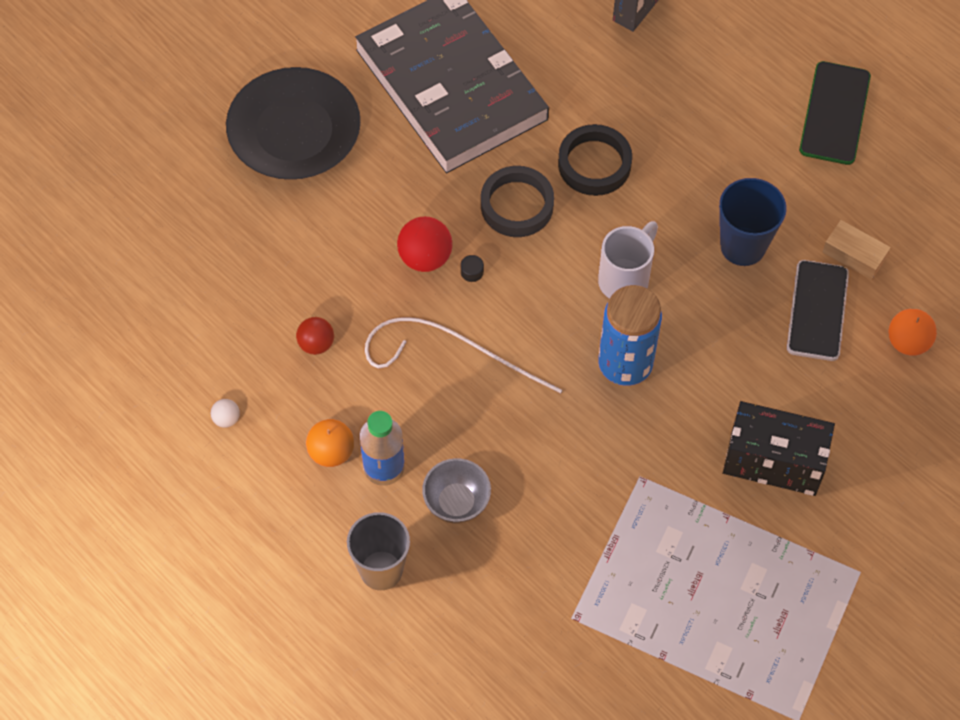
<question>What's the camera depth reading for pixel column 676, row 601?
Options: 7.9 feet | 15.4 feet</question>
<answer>7.9 feet</answer>
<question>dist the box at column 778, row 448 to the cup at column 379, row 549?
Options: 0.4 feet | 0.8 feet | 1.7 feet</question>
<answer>1.7 feet</answer>
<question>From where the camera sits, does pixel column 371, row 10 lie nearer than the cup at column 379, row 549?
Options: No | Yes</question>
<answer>No</answer>
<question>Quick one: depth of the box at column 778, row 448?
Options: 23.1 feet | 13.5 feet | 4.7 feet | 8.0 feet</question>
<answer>8.0 feet</answer>
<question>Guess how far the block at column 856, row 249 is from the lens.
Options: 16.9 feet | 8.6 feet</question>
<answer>8.6 feet</answer>
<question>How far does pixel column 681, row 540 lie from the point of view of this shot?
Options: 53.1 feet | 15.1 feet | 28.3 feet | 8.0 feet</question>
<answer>8.0 feet</answer>
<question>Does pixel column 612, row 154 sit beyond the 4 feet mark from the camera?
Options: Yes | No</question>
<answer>Yes</answer>
